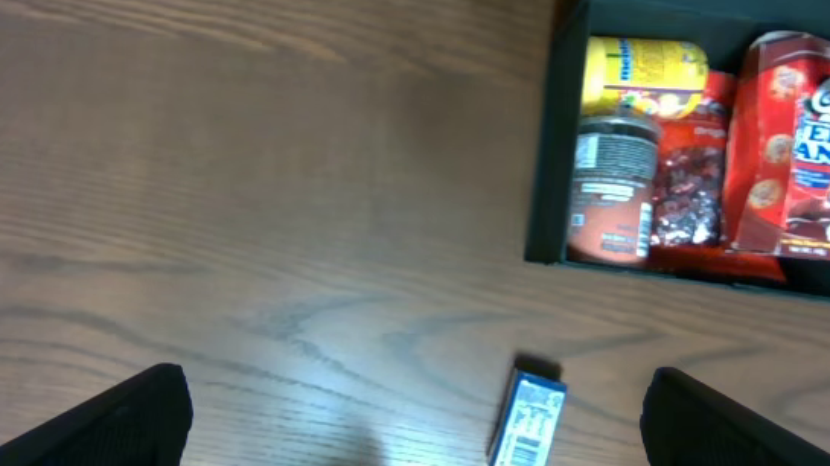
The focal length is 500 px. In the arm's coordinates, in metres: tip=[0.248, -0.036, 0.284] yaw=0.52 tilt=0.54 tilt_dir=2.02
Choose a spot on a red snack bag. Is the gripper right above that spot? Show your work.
Red snack bag: pixel (795, 127)
Spot straight below the gripper: (393, 292)
Gap right in the picture ~ 0.255 m
Gap up in the picture ~ 0.111 m
Picture right, in the arm's axes = (cos(yaw), sin(yaw)) = (cos(0.52), sin(0.52)) = (0.868, 0.497)
Picture up, in the arm's axes = (-sin(yaw), cos(yaw)) = (-0.497, 0.868)
Move = gap right * picture right + gap up * picture up = 0.255 * (0.868, 0.497) + 0.111 * (-0.497, 0.868) = (0.166, 0.223) m
New position = tip + move = (0.248, -0.036) + (0.166, 0.223) = (0.414, 0.187) m
Distance to move = sqrt(0.166**2 + 0.223**2) = 0.278 m
Lined up (within 0.02 m)? 0.278 >= 0.02, so no
